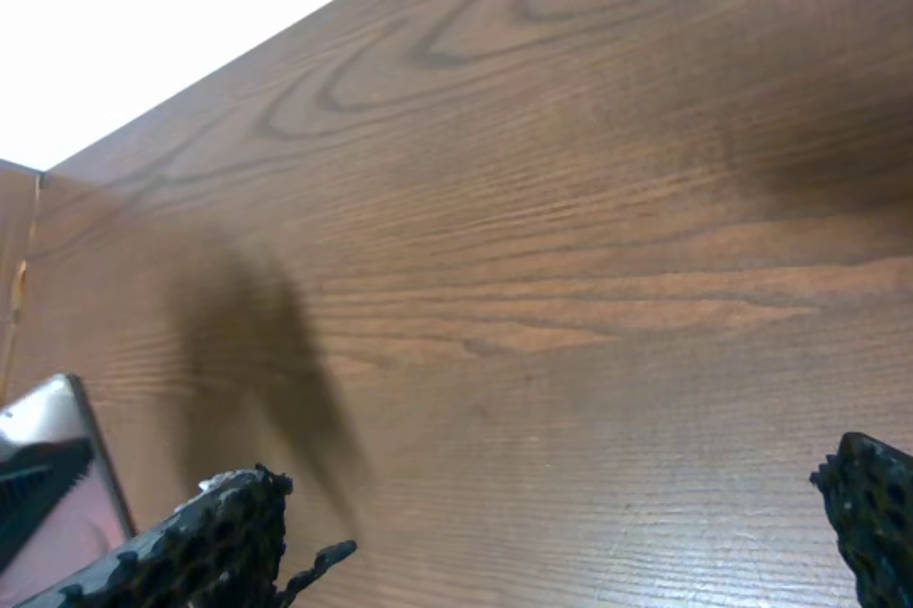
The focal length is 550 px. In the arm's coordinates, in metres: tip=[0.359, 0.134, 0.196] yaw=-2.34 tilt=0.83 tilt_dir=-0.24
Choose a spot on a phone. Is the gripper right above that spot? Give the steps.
Phone: pixel (63, 514)
Spot straight below the gripper: (738, 469)
Gap right in the picture ≈ -0.326 m
Gap up in the picture ≈ -0.027 m
Picture right, in the arm's axes = (cos(yaw), sin(yaw)) = (cos(-2.34), sin(-2.34)) = (-0.696, -0.718)
Picture up, in the arm's axes = (-sin(yaw), cos(yaw)) = (0.718, -0.696)
Move = gap right * picture right + gap up * picture up = -0.326 * (-0.696, -0.718) + (-0.027) * (0.718, -0.696) = (0.208, 0.253) m
Target = tip + move = (0.359, 0.134) + (0.208, 0.253) = (0.567, 0.387) m
Length of the move = sqrt(0.208^2 + 0.253^2) = 0.328 m
Lined up (within 0.02 m)? 0.328 >= 0.02, so no
